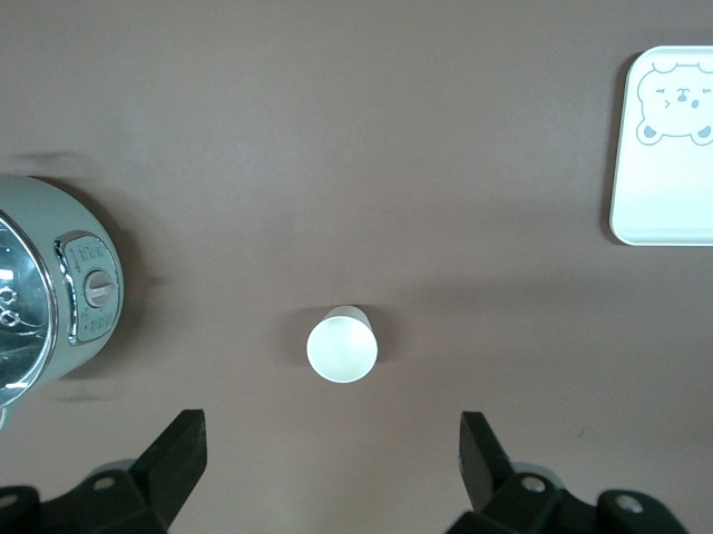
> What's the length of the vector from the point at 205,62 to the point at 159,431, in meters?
0.480 m.
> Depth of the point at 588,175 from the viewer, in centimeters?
50.9 cm.
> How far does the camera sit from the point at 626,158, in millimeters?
501 mm.
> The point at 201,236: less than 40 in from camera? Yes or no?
Yes.
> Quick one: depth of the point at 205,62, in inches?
19.4 in.
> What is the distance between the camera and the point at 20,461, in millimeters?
602 mm.
